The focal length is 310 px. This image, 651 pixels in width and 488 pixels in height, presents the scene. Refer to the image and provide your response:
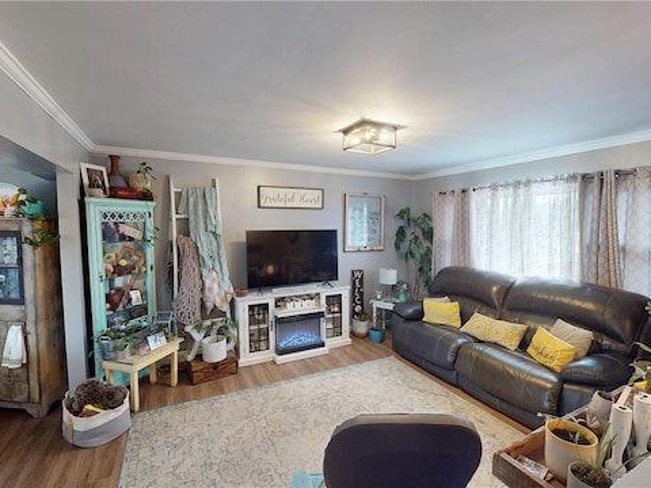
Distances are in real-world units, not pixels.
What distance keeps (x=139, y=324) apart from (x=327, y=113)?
8.47ft

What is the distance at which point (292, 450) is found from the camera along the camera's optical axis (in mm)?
2195

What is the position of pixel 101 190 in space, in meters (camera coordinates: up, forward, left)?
(0.48, 2.82, 2.01)

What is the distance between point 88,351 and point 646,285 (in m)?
4.97

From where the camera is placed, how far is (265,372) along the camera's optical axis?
11.2 feet

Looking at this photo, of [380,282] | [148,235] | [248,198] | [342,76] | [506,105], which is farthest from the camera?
[380,282]

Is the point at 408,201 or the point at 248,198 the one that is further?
the point at 408,201

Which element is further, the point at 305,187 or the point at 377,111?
the point at 305,187

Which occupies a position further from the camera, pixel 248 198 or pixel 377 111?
pixel 248 198

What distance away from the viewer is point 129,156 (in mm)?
3277

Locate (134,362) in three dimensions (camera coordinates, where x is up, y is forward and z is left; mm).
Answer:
(-1006, 2662, 1614)

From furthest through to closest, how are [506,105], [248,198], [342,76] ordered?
[248,198]
[506,105]
[342,76]

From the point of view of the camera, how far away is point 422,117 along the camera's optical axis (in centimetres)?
228

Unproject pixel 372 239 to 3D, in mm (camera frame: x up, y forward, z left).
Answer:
(74, 4740, -719)

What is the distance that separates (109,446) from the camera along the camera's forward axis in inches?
88.6

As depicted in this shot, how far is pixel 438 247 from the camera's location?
177 inches

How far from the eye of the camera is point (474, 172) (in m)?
4.05

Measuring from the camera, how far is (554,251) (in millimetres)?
3236

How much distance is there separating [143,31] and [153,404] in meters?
2.84

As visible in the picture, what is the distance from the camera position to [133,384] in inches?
104

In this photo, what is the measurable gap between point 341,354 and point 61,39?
3.62 m

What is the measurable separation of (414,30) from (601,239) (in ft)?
9.34

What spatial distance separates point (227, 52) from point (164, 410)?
2.78 m
